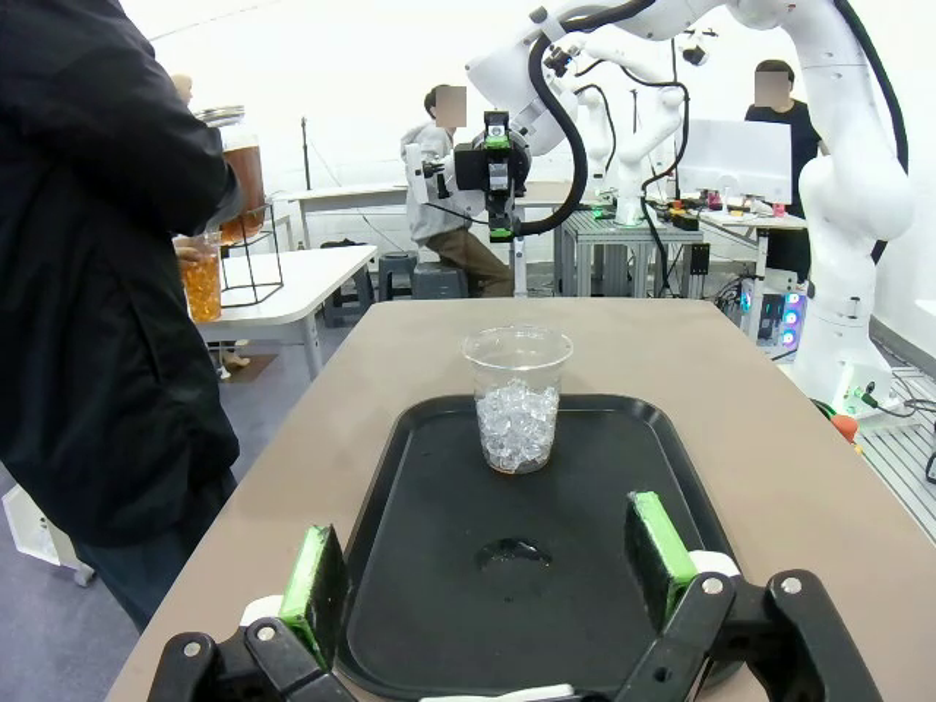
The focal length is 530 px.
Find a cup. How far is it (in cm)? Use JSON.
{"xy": [502, 398], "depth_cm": 40.5}
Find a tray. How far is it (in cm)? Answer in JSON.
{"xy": [495, 585], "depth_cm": 33.0}
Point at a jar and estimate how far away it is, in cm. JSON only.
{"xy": [242, 142], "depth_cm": 85.5}
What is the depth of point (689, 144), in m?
2.225
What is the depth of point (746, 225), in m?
2.067
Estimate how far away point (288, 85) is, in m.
3.237
